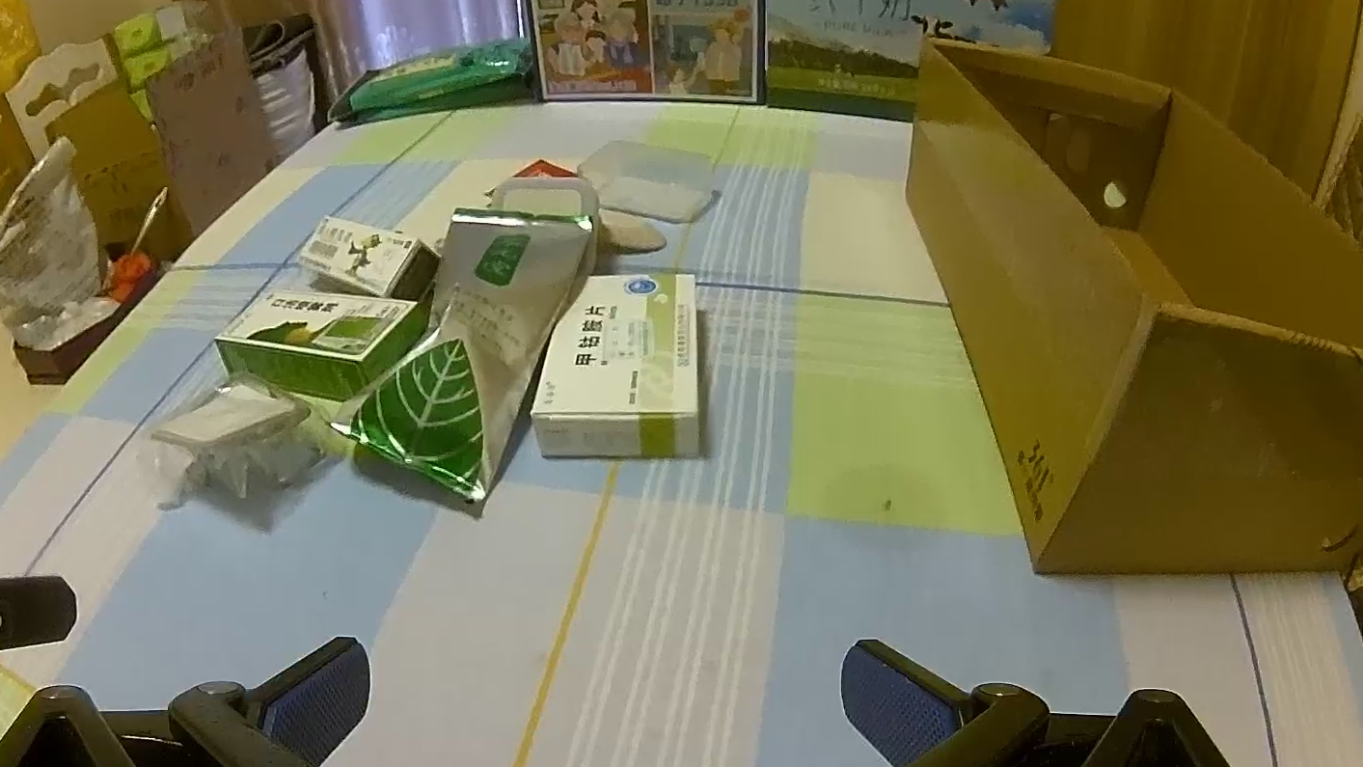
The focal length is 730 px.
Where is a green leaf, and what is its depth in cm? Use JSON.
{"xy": [422, 420], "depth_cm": 31.1}
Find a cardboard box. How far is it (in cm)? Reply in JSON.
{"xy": [1167, 324], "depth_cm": 16.6}
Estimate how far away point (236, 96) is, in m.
1.193
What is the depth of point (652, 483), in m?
0.309
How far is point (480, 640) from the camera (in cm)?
26.1
